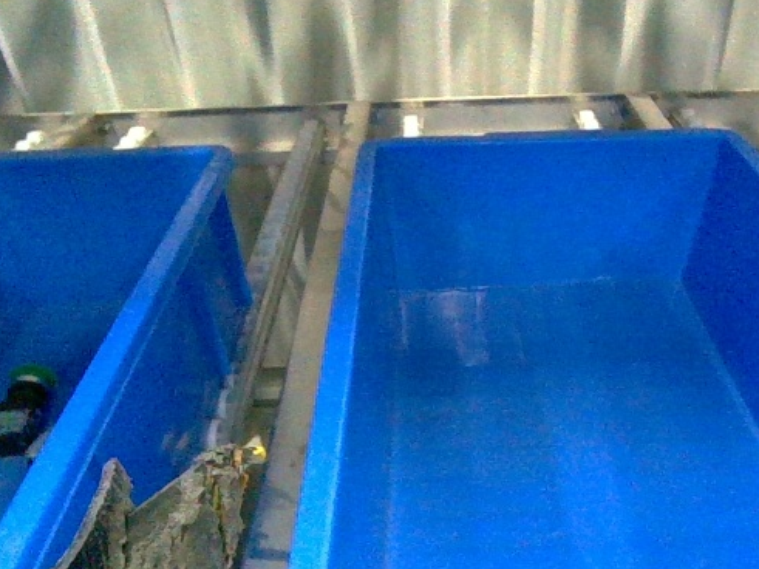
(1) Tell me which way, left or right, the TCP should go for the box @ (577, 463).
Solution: That's right.
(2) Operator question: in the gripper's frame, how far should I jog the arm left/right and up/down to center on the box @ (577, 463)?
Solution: It's 9.4 cm to the right and 28.1 cm down.
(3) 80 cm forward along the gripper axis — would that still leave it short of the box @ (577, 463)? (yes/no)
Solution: no
